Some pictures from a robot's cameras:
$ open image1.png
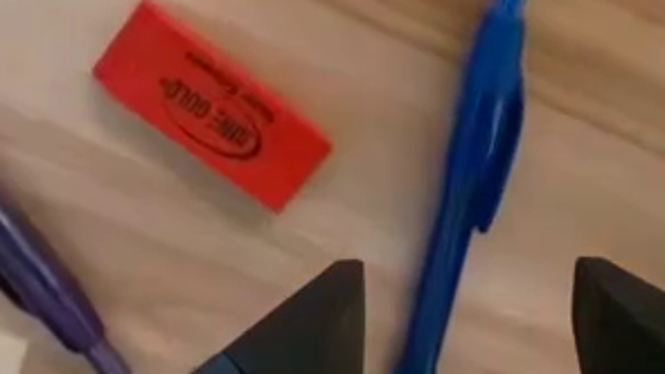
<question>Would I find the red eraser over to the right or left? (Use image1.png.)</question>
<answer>left</answer>
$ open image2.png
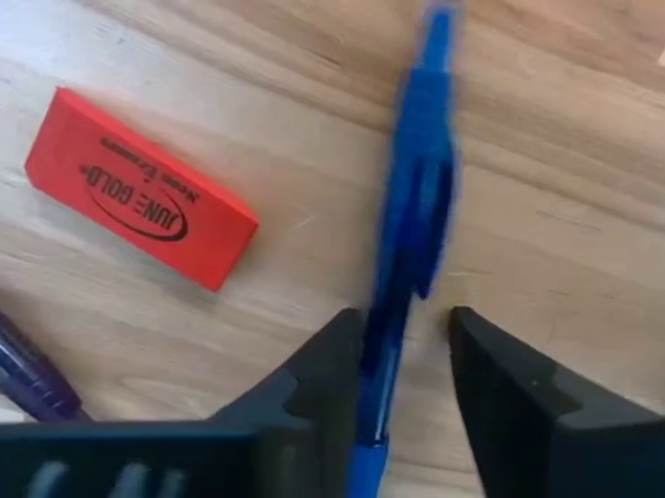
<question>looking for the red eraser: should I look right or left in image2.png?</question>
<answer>left</answer>
